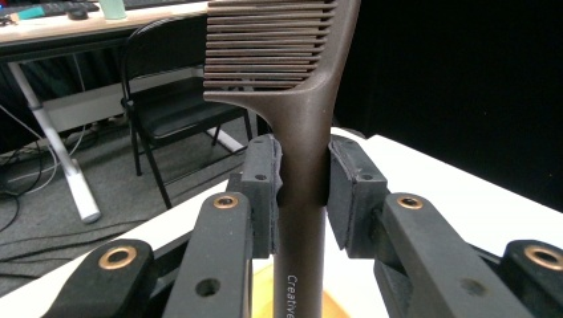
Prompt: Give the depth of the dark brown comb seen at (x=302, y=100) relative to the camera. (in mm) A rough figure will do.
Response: 95

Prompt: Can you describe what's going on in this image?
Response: A gripper holds a brown comb upright over a white table, with a black folding chair and a desk in the background.

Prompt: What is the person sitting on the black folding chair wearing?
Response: Nobody is sitting on the chair.

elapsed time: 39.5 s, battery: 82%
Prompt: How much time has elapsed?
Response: The elapsed time is 39.5 seconds.

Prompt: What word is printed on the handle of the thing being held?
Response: Creative

